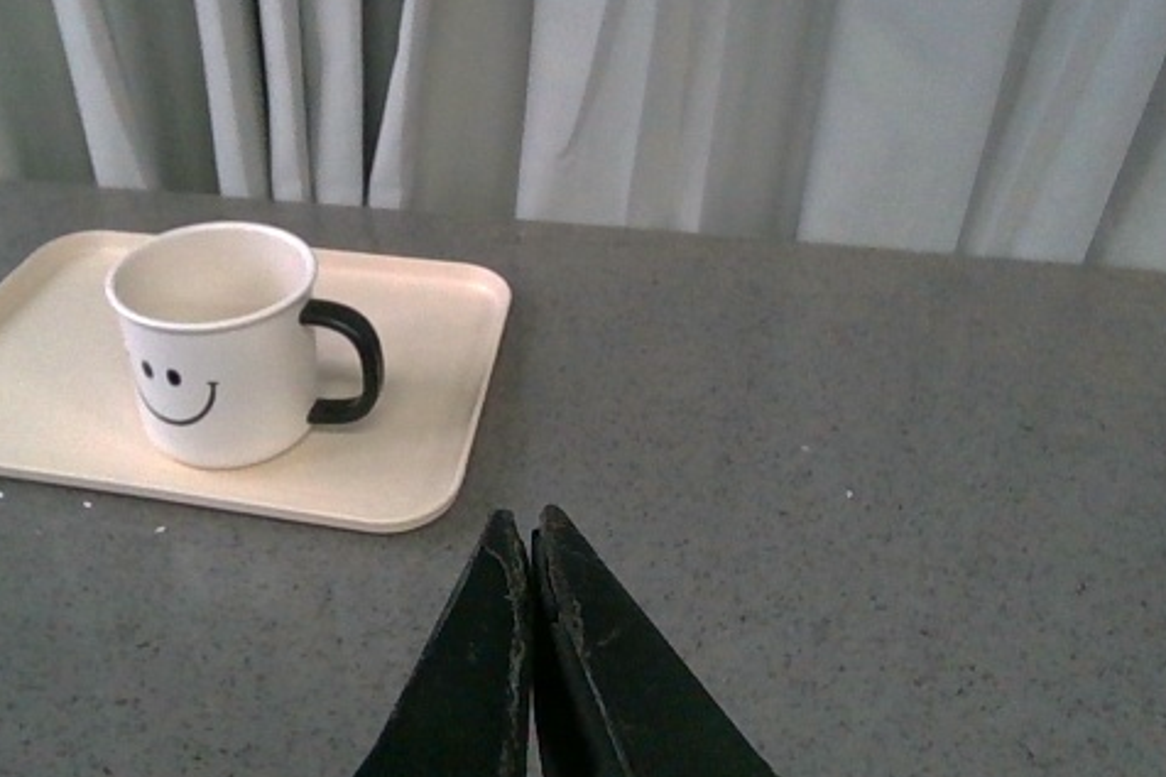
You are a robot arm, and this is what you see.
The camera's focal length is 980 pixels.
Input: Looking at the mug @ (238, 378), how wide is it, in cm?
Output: 9.8 cm
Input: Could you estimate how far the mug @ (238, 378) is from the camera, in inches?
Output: 17.2 in
